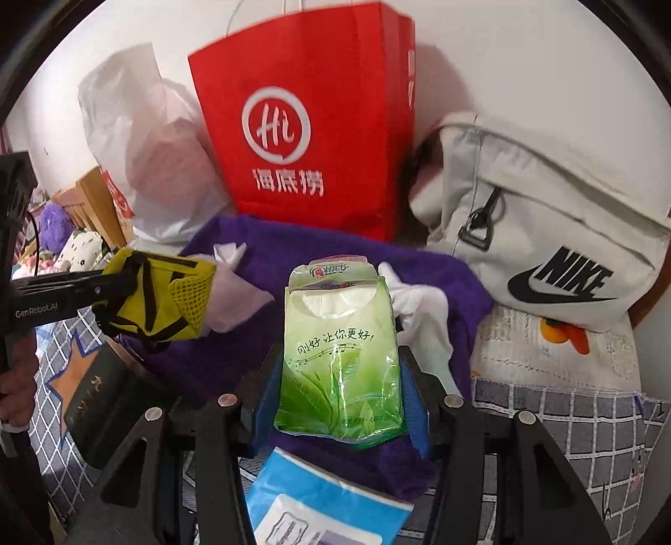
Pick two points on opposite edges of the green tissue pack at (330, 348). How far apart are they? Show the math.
Physical span ≈ 4.8 cm
Opposite edges: (284, 345), (397, 354)
Span in pixels = √((397 − 284)² + (354 − 345)²) = 113 px
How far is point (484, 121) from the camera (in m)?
0.16
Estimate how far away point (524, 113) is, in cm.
20.0
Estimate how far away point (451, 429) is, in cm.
6.4
